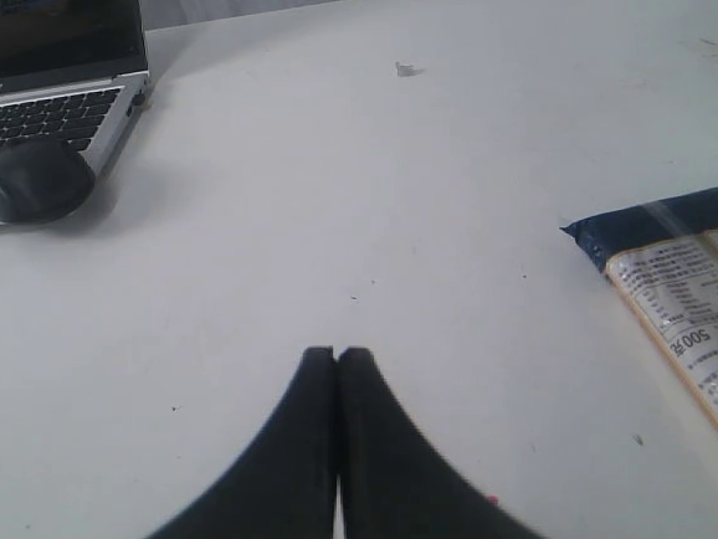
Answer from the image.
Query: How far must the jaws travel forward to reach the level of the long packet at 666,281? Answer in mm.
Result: 150
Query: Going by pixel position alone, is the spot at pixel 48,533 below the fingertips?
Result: yes
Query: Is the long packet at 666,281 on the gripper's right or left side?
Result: right
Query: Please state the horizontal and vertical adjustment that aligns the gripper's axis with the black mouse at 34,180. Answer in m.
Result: left 0.193 and down 0.040
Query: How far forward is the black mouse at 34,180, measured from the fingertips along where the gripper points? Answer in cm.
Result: 28.6
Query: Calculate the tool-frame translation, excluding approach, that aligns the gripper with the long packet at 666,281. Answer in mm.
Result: right 150 and down 48
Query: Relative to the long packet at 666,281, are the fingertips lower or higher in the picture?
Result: lower
